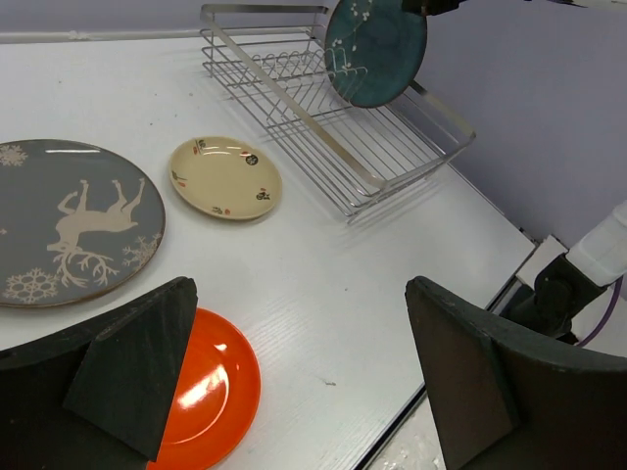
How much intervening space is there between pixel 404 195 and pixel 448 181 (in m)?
0.140

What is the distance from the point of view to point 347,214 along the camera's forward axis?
1.874 feet

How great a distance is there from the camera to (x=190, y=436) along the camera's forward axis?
0.327m

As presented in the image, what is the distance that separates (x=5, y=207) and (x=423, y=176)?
0.603m

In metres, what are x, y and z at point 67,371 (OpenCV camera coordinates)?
(-0.048, 0.025, 0.073)

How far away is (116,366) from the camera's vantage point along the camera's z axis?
0.297ft

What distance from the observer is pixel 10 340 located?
0.322 m

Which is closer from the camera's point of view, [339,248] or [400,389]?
[400,389]

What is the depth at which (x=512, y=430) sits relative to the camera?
0.072 m

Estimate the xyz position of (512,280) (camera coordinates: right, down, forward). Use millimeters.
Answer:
(331, 67, 641)

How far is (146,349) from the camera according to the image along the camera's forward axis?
10.7cm

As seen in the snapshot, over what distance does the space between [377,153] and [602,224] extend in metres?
0.376

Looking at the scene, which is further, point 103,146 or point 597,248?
point 103,146

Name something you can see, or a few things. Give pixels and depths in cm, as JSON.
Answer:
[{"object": "rack", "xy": [295, 108], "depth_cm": 50.7}, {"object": "deer plate", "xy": [69, 220], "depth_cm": 39.7}, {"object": "cream plate", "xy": [226, 178], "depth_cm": 52.5}]

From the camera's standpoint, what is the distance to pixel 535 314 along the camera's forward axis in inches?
19.78

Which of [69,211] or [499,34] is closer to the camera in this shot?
[69,211]

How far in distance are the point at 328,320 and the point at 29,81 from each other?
0.498m

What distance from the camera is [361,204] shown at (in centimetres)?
55.1
